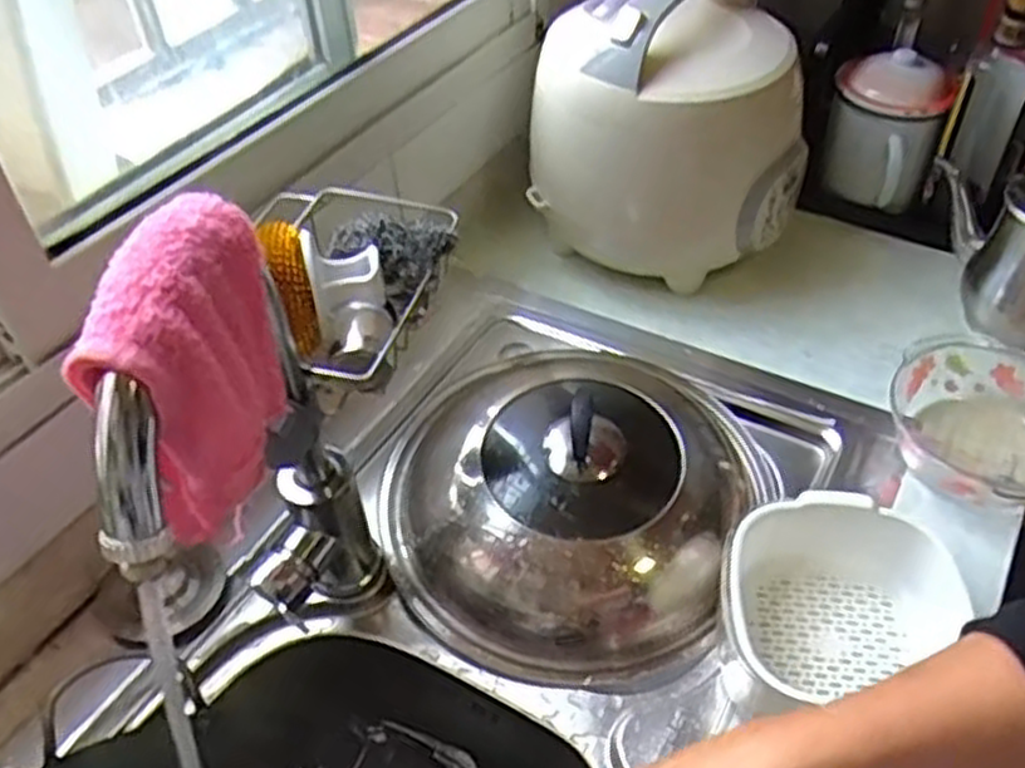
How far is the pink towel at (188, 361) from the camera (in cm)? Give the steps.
Endpoints: (184, 192), (181, 545)
Actual size ~ 15.6 cm
Size in pixels = sqrt((184 - 181)**2 + (545 - 192)**2) = 353 px
Focal length ~ 930 px
Depth = focal length * actual size / size in pixels = 930 * 15.6 / 353 = 41.1 cm
